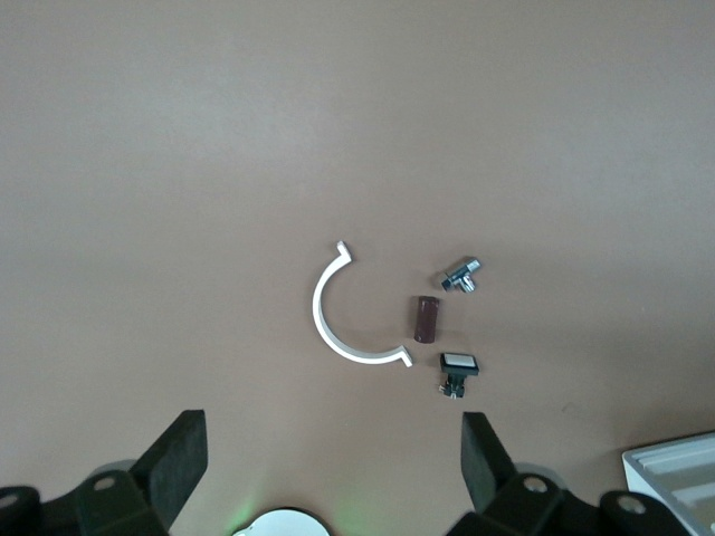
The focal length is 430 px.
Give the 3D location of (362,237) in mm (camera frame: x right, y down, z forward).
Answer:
(2, -49, 597)

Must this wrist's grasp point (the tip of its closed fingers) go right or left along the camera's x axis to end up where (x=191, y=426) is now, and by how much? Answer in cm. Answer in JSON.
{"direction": "left", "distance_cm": 4.4}

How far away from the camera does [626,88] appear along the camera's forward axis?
0.543m

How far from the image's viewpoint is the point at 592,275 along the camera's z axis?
596 millimetres

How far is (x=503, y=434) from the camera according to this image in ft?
2.140

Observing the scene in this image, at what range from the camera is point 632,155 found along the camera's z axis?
560 mm

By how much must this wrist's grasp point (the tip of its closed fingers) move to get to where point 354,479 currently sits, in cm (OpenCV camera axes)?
(0.0, 26.4, 51.6)

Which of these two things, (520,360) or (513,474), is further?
(520,360)

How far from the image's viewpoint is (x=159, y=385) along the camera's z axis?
2.163ft

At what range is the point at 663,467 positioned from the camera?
2.054ft

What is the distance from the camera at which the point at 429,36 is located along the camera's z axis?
0.539 metres

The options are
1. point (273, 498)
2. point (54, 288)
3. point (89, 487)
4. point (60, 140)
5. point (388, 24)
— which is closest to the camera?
point (89, 487)

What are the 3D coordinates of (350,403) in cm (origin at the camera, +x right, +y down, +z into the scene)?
(-1.6, 19.7, 65.2)

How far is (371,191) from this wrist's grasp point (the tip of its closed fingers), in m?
0.454

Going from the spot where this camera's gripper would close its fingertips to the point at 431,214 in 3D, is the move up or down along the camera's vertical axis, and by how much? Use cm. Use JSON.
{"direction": "up", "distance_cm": 14.1}

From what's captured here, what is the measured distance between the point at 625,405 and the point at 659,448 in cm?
7.8

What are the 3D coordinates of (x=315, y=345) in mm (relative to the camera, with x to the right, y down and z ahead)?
(-66, 106, 634)

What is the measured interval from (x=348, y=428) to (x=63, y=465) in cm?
47.1

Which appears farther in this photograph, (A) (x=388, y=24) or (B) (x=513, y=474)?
(A) (x=388, y=24)

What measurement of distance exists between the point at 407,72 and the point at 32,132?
0.511m

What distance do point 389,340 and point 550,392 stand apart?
25.1 centimetres

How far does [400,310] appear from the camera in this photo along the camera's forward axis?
2.026ft

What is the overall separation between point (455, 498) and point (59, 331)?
0.661 metres

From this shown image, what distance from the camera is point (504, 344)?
622 mm

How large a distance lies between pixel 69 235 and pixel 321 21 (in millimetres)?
456

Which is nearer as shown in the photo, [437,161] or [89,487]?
[89,487]

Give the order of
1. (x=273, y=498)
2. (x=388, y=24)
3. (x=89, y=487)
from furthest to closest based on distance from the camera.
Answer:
(x=273, y=498)
(x=388, y=24)
(x=89, y=487)
